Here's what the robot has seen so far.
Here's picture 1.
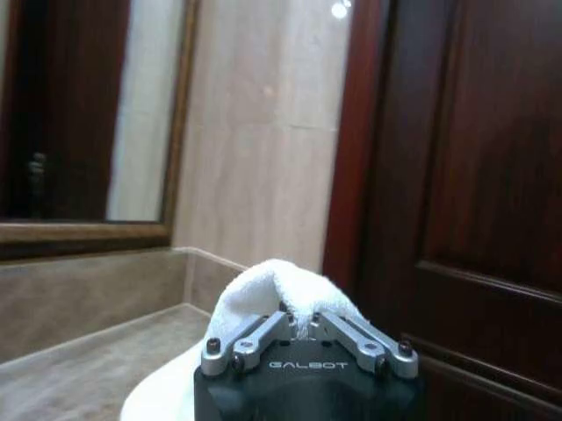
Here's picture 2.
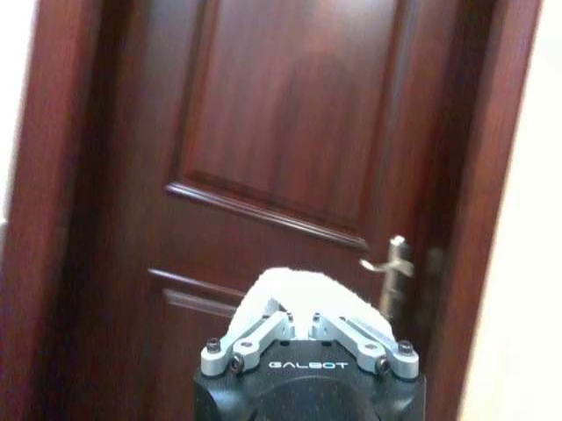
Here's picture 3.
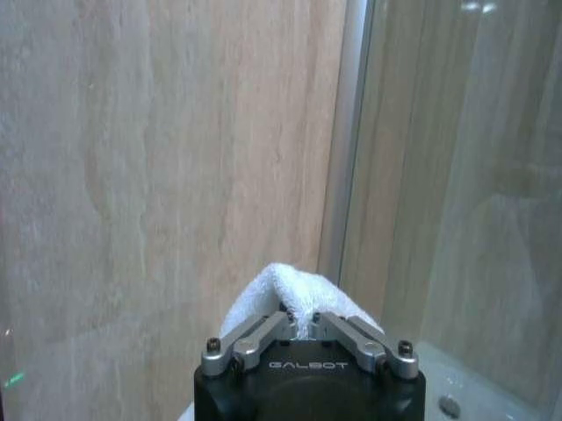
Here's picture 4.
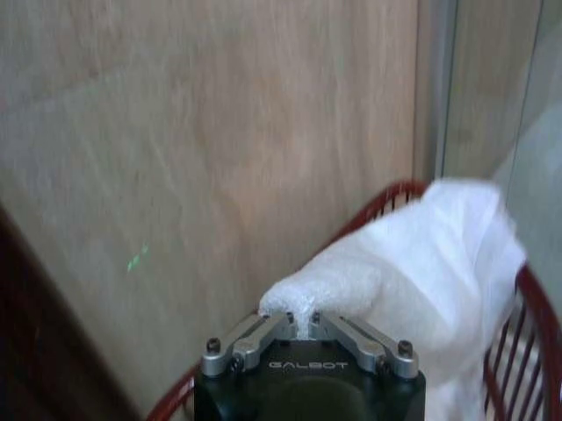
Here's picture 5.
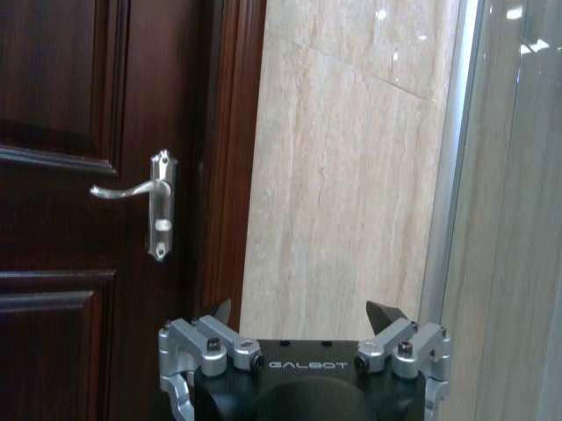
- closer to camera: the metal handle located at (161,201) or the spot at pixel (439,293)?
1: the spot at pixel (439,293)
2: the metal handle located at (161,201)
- 2
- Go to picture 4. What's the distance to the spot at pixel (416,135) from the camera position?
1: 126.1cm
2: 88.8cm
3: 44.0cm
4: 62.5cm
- 3
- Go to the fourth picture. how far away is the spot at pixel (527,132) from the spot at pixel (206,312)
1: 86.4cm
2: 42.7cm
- 2
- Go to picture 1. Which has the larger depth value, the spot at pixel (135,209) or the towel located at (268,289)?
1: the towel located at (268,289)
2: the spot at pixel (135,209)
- 2
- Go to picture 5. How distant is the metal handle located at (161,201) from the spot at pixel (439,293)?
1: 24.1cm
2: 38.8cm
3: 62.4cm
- 3
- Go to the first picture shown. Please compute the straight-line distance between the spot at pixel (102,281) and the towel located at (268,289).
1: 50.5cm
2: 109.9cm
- 1
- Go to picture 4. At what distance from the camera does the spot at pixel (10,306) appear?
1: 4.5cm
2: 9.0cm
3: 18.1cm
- 3
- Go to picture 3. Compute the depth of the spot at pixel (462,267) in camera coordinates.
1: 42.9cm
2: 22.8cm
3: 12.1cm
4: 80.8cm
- 1
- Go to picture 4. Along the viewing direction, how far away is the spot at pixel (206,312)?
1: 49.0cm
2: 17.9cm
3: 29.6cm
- 3
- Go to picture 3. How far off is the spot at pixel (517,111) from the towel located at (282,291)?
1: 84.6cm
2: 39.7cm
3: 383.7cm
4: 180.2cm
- 2
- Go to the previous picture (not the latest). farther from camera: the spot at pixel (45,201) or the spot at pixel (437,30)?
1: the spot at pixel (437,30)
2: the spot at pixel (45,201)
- 1
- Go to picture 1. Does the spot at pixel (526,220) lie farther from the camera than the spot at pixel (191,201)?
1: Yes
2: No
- 2
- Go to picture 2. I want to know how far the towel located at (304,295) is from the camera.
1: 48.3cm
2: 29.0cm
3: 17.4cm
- 3
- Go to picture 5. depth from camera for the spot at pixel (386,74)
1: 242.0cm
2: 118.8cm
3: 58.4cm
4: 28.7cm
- 3
